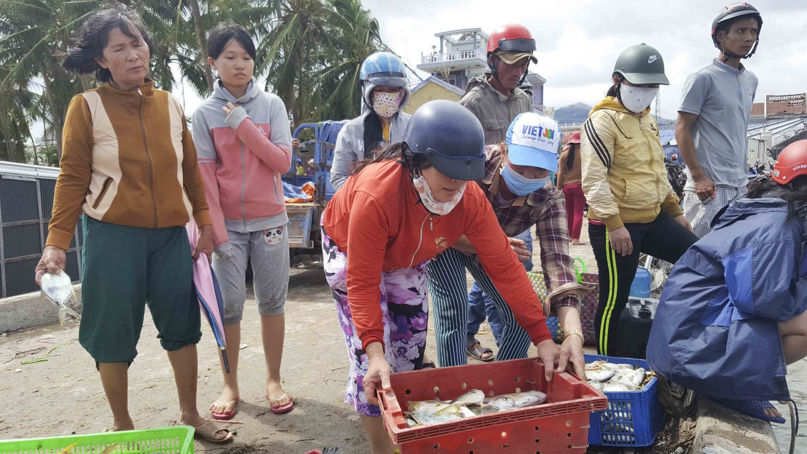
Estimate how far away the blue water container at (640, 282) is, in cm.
481.6
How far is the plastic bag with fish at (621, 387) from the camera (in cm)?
270.1
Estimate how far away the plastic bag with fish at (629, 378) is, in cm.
279.5
